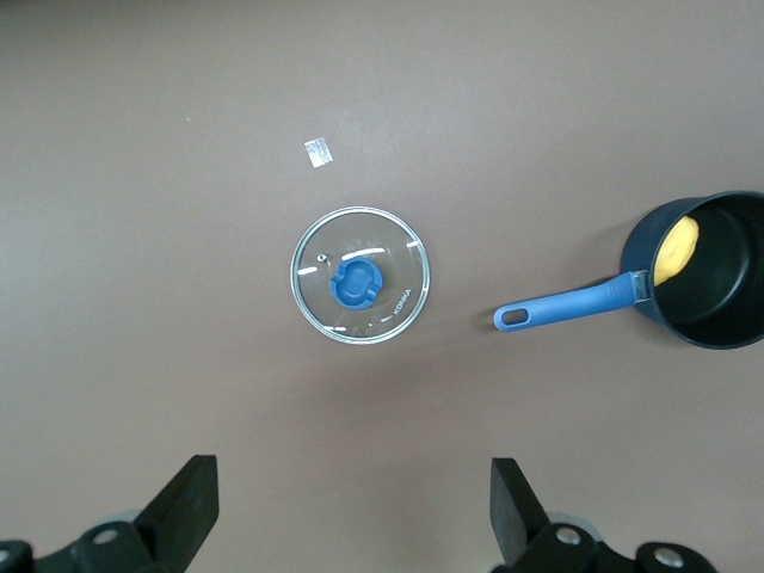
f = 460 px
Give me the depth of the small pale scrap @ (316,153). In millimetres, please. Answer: 553 millimetres
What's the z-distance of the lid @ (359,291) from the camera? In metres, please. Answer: 0.530 metres
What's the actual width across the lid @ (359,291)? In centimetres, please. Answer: 17.2 centimetres
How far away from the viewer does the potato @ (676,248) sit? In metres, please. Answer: 0.525 metres
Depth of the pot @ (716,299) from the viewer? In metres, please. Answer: 0.547 metres
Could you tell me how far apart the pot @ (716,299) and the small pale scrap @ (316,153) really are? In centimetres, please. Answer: 50.8 centimetres
